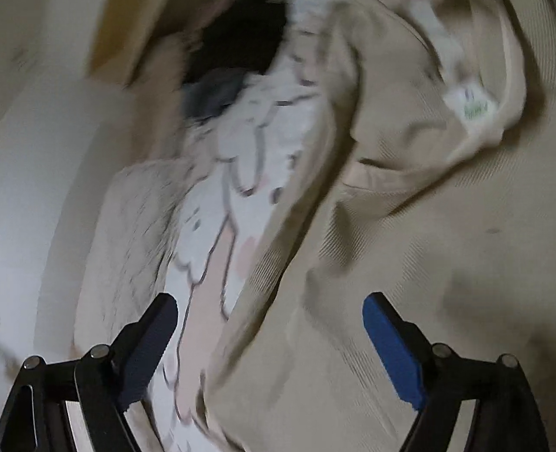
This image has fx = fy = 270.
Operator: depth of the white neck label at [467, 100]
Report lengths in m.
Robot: I'd say 0.169 metres.
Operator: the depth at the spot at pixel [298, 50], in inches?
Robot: That's 17.6 inches.
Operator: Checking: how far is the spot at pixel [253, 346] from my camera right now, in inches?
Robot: Estimated at 12.0 inches.
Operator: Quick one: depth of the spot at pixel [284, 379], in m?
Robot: It's roughly 0.249 metres from the lens.
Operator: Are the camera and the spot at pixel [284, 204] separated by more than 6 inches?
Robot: Yes
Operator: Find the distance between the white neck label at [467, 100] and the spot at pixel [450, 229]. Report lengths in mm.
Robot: My estimate is 118 millimetres.
